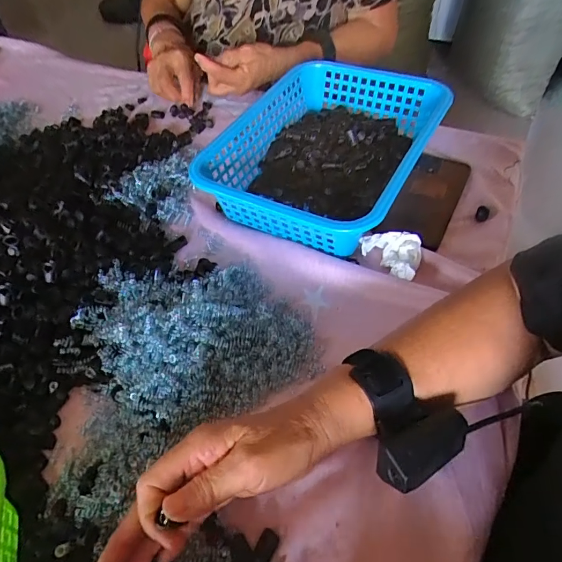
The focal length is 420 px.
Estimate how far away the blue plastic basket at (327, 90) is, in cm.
51.4
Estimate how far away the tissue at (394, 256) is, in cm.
44.3
